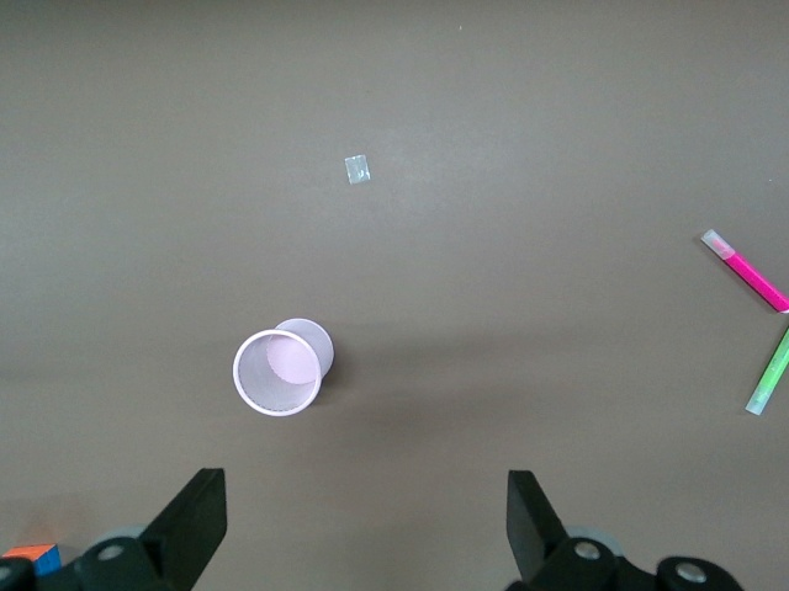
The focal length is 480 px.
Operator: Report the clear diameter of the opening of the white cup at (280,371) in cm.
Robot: Roughly 7.9 cm
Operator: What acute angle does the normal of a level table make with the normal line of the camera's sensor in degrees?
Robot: Roughly 9 deg
